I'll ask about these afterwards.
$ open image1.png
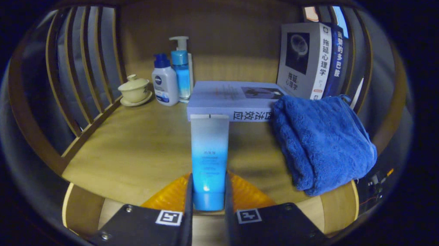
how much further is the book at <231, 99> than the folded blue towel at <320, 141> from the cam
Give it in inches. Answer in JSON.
{"result_in": 5.8}
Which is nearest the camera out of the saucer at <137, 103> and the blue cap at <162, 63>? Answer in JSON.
{"result": "blue cap"}
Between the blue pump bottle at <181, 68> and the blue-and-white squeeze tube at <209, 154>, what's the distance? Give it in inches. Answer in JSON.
{"result_in": 9.8}
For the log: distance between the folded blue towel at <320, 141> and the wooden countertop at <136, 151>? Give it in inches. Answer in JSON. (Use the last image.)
{"result_in": 10.4}
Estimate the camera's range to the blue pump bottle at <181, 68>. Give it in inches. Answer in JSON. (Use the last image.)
{"result_in": 11.3}
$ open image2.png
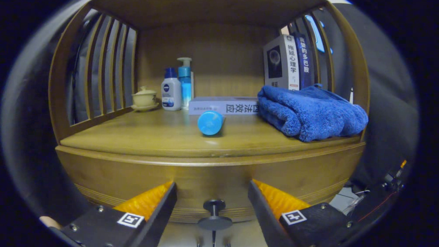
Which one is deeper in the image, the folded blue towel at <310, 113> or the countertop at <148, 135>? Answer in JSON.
{"result": "countertop"}
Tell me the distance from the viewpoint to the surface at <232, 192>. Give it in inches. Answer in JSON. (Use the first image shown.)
{"result_in": 3.9}
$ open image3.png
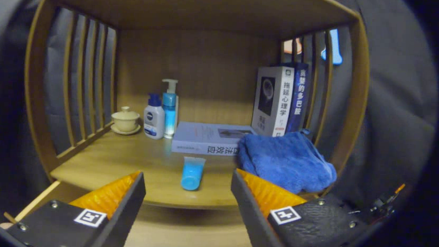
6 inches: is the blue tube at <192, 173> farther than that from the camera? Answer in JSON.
{"result": true}
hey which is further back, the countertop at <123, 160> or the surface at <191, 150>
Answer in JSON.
{"result": "surface at <191, 150>"}
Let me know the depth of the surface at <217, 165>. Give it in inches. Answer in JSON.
{"result_in": 14.5}
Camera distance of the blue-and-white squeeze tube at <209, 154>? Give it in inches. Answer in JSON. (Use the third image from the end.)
{"result_in": 4.9}
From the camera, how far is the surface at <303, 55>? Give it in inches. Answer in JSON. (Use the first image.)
{"result_in": 9.1}
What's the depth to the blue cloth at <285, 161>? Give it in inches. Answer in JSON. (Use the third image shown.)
{"result_in": 11.6}
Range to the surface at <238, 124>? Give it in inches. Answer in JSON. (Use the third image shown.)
{"result_in": 23.0}
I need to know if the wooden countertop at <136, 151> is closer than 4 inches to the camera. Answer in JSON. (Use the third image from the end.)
{"result": false}
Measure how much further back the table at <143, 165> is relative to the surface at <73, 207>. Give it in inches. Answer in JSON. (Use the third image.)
{"result_in": 10.4}
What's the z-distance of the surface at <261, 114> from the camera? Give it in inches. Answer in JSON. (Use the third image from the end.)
{"result_in": 10.4}
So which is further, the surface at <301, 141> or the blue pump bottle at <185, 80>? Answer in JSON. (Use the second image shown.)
{"result": "blue pump bottle at <185, 80>"}
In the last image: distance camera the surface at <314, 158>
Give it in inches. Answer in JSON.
{"result_in": 11.7}
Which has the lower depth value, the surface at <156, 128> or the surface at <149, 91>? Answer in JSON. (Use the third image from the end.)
{"result": "surface at <156, 128>"}
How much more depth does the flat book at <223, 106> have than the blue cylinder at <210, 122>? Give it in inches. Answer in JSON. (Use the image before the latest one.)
{"result_in": 5.7}
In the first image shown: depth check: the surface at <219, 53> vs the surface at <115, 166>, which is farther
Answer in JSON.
{"result": "surface at <219, 53>"}
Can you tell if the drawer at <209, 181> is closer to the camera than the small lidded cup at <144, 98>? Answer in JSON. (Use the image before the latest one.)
{"result": true}
